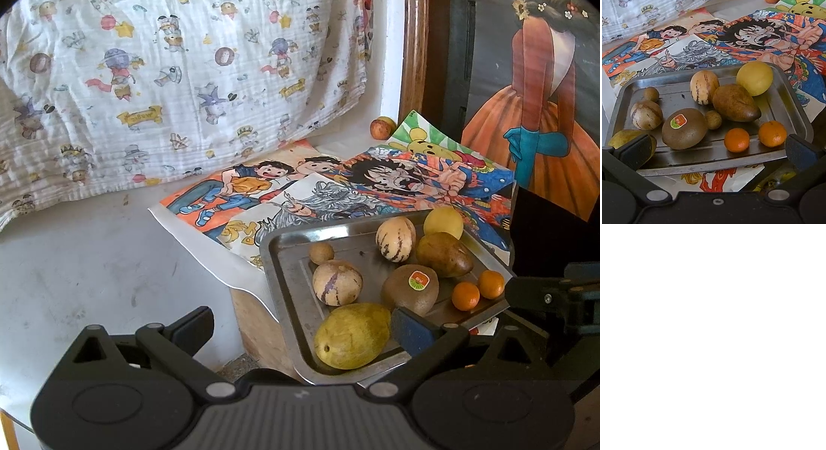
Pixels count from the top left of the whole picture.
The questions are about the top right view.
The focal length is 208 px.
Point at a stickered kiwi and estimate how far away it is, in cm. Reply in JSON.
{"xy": [684, 129], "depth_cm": 25.5}
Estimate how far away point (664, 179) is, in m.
0.247
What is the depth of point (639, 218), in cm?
4.4
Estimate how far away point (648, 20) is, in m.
0.553
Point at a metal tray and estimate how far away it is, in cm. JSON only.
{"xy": [796, 114], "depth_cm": 28.9}
